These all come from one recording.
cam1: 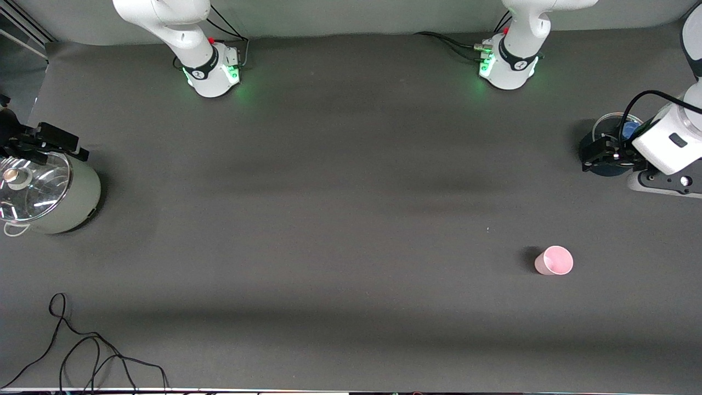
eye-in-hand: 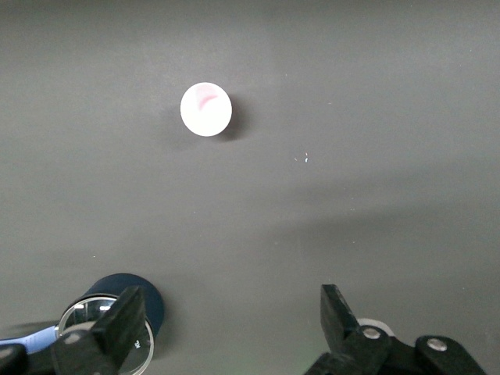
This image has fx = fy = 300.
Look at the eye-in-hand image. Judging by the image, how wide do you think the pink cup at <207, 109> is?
7.9 cm
